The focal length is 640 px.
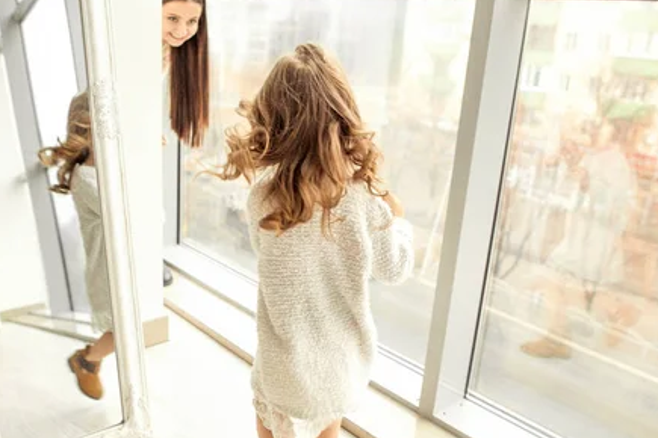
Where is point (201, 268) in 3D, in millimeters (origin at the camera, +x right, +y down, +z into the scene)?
(-584, 227, 2945)

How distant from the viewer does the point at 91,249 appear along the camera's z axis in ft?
5.65

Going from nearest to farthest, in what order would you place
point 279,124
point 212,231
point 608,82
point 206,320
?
point 279,124, point 608,82, point 206,320, point 212,231

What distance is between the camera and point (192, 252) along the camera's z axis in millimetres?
3102

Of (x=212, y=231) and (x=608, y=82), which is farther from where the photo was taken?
(x=212, y=231)

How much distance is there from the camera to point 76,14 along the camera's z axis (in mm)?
1620

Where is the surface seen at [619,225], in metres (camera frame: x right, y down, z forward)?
(0.75, 0.02, 1.63)

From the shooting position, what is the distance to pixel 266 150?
131cm

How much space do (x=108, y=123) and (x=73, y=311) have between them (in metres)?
0.52

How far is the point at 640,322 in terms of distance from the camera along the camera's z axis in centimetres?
163

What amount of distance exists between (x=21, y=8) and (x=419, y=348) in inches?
61.8

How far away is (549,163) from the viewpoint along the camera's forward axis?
176 centimetres

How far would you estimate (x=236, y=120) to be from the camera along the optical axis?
9.55ft

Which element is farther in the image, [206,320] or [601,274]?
[206,320]

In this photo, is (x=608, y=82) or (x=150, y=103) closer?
(x=608, y=82)

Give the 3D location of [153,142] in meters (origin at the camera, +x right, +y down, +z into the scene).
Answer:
(-0.59, -0.25, 2.16)

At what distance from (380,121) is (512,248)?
0.69 m

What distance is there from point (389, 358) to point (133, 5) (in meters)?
1.43

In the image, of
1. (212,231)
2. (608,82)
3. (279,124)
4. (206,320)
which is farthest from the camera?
(212,231)

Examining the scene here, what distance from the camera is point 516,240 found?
1.85 m

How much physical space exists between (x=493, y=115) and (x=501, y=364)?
2.61ft

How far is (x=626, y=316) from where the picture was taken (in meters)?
1.66

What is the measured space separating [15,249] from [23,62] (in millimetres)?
464
